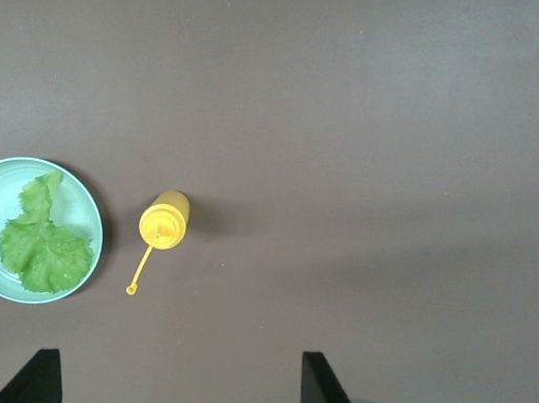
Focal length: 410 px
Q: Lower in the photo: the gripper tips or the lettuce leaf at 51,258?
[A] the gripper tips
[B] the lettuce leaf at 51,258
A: A
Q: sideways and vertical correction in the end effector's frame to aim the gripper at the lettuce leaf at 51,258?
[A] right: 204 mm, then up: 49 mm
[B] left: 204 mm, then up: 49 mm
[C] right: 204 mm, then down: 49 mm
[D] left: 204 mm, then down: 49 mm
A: D
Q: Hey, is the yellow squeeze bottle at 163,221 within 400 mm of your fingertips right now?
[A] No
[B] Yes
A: B
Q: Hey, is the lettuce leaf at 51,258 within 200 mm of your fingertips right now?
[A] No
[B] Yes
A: A
